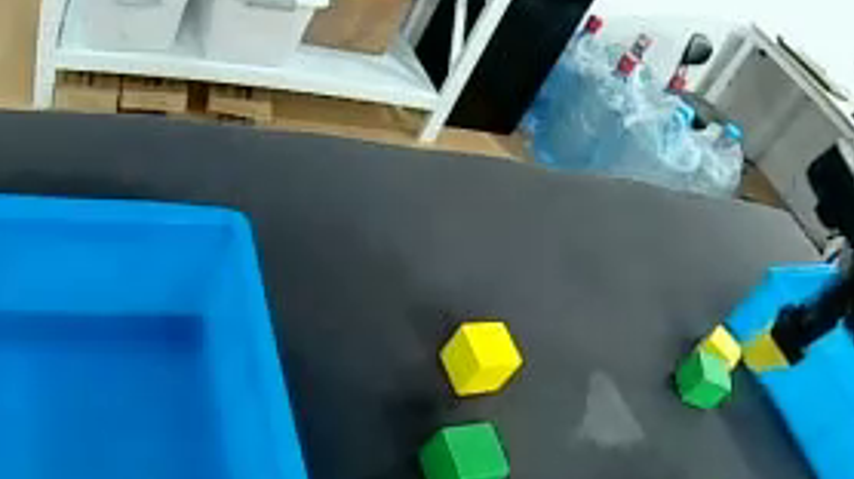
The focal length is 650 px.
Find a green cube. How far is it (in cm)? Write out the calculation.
Position in the image: (462, 459)
Endpoints: (424, 474), (503, 448)
Size in the image = sqrt((503 - 424)**2 + (474 - 448)**2) = 83 px
Real size ~ 4.1 cm
Distance = focal length * real size / size in the image = 650 * 4.1 / 83 = 32.1 cm
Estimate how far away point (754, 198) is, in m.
2.63
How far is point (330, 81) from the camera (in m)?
1.68
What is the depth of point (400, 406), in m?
0.35
